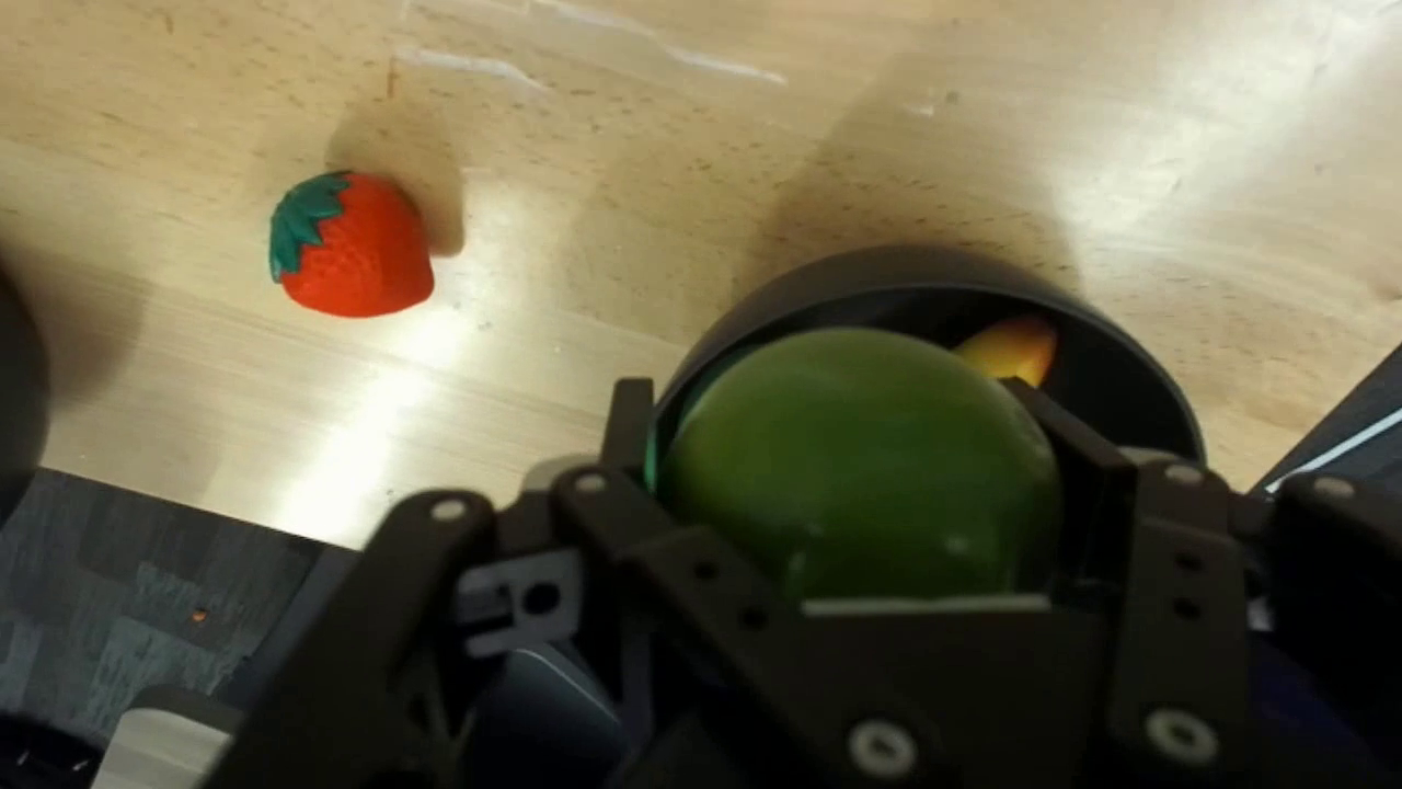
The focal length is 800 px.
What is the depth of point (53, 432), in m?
0.36
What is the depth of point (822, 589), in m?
0.12
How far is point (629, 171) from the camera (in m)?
0.25
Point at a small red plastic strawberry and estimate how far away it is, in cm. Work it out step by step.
Pixel: (367, 252)
Edge pixels: (338, 172), (357, 317)
Span in the image = sqrt((357 - 338)**2 + (317 - 172)**2) = 146 px
Real span ~ 4.4 cm
Distance from the camera = focal length * real span / span in the image = 800 * 4.4 / 146 = 24.1 cm
